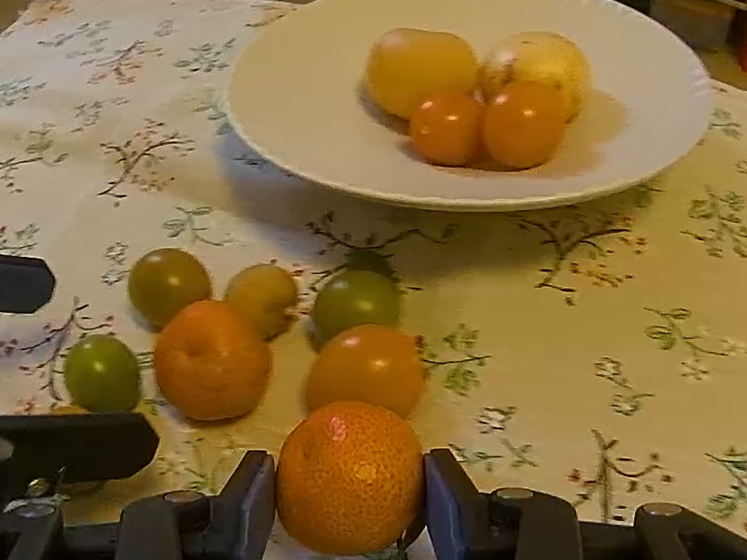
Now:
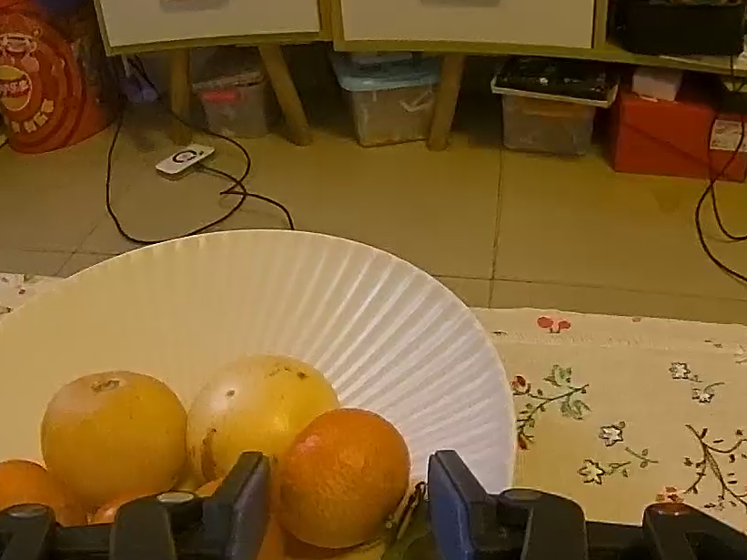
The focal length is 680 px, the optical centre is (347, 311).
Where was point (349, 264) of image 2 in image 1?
[589, 5]
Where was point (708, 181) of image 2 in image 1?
out of view
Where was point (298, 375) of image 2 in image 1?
[570, 43]
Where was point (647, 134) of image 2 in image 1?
out of view
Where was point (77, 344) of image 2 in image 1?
[377, 26]
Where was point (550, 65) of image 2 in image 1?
out of view
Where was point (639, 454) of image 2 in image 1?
out of view
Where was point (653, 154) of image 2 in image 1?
out of view
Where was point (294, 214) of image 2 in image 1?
hidden
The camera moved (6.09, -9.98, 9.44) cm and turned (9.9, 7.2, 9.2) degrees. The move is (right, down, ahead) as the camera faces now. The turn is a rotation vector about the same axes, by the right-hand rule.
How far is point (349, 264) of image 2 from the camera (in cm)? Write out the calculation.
Match in image 1: (589, 5)
Lens distortion: too large to triangulate
Depth by eye ≈ 25.3 cm
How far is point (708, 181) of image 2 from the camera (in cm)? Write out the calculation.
Match in image 1: out of view, so can't triangulate
Depth by eye ≈ 92.3 cm
